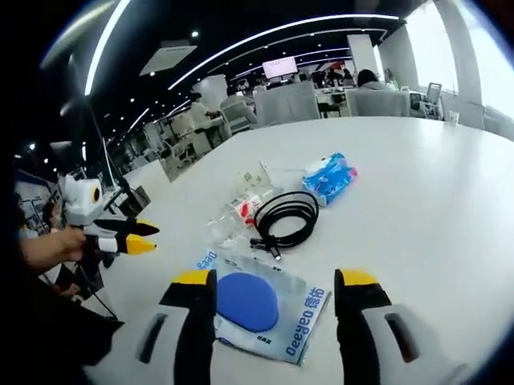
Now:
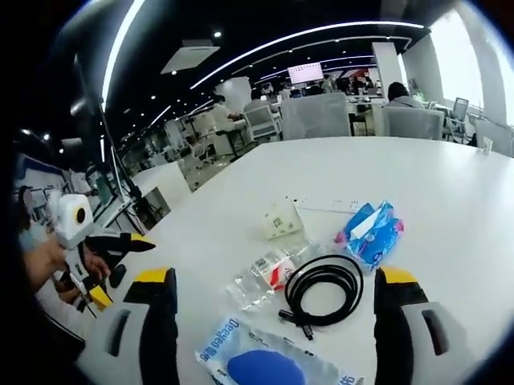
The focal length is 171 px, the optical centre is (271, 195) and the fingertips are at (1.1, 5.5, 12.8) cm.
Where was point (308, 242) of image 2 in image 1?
[273, 186]
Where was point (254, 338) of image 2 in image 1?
[229, 263]
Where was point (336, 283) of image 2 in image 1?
[297, 215]
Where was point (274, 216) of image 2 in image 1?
[245, 172]
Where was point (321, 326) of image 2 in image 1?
[287, 247]
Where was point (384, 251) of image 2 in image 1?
[337, 187]
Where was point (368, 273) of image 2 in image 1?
[323, 205]
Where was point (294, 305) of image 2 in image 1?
[263, 232]
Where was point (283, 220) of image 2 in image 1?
[252, 174]
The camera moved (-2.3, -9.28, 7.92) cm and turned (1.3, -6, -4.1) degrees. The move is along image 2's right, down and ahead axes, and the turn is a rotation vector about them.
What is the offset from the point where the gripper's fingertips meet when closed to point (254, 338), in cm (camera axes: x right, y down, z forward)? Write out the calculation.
Same point in image 1: (229, 263)
Lens distortion: too large to triangulate
Depth ~ 18.3 cm
Right of the camera ~ -2.6 cm
Down from the camera ~ 20.8 cm
Offset = (right, down, depth) - fingertips = (-2.6, 20.8, 18.3) - (1.1, 5.5, 12.8) = (-3.7, 15.3, 5.5) cm
Is that point where the fingertips would close? no
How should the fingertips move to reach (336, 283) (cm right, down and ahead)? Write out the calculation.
Same point in image 1: (297, 215)
Lens distortion: too large to triangulate
Depth ~ 23.5 cm
Right of the camera ~ 10.4 cm
Down from the camera ~ 14.2 cm
Offset = (right, down, depth) - fingertips = (10.4, 14.2, 23.5) - (1.1, 5.5, 12.8) = (9.3, 8.7, 10.7) cm
Is that point where the fingertips would close? no
